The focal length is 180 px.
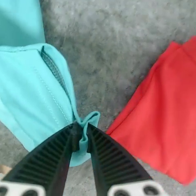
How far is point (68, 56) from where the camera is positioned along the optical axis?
0.231m

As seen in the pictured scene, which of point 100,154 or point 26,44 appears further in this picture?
point 26,44

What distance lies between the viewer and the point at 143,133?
0.247 metres

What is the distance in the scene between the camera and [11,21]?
0.196m

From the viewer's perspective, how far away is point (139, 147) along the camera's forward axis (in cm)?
25.9

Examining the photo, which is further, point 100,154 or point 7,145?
point 7,145

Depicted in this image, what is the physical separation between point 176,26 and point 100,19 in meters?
0.097

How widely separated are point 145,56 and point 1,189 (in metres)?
0.220

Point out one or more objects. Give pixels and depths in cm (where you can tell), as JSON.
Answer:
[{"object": "folded red shirt", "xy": [177, 118], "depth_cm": 23.8}, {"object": "teal shirt", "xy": [14, 82]}]

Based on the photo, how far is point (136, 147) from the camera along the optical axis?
260 mm

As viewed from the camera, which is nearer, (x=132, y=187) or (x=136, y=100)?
(x=132, y=187)

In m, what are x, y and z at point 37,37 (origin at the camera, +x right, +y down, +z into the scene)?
(-0.067, -0.067, 0.201)

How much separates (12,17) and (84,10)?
0.081 metres

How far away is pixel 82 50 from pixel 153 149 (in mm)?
163

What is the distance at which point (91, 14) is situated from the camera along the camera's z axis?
0.725ft

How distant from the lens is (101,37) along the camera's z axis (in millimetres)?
230

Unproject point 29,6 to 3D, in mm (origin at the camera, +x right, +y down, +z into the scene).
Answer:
(-73, -98, 195)

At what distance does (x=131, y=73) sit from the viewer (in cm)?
24.9
